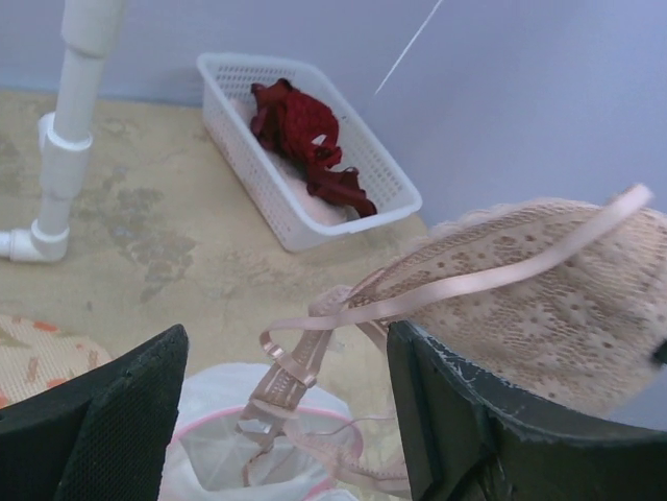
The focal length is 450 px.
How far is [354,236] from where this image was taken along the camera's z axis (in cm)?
75.7

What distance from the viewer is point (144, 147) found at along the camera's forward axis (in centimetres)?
62.8

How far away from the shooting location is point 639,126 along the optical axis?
2.136 ft

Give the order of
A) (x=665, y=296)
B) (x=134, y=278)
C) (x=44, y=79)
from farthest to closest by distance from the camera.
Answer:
(x=44, y=79) → (x=134, y=278) → (x=665, y=296)

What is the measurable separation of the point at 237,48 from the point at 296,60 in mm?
122

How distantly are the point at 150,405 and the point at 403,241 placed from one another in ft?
2.409

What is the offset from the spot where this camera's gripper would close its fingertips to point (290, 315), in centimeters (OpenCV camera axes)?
(-4.5, 5.9, 44.1)

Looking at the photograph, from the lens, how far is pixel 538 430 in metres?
0.064

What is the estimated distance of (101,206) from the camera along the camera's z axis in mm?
537

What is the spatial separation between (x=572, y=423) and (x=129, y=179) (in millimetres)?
609

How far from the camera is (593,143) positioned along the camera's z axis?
27.45 inches

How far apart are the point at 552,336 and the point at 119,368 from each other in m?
0.169

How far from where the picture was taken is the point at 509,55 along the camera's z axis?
77.4cm

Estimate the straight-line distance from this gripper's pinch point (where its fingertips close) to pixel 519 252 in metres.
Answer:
0.101

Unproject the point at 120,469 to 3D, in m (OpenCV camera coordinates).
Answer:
(-0.046, 0.047, 0.094)

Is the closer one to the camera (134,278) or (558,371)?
(558,371)

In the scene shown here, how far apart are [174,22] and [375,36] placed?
1.264ft

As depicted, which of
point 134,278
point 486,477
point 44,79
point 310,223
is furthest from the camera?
point 44,79

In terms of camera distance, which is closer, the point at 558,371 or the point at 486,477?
the point at 486,477

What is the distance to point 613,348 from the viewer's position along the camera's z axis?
186 mm

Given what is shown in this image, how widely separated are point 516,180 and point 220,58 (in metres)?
0.530

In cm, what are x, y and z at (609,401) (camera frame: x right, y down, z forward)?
(11.8, 6.4, 19.3)

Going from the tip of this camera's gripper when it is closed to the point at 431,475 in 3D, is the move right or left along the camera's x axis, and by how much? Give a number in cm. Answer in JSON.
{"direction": "right", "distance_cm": 3.8}

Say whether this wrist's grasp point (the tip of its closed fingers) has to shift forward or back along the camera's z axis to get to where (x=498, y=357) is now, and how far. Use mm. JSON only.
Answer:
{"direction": "forward", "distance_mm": 53}

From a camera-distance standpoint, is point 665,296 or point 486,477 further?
point 665,296

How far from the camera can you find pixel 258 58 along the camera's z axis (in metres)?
0.727

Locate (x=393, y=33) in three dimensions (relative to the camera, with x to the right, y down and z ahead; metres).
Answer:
(0.115, -0.418, 0.869)
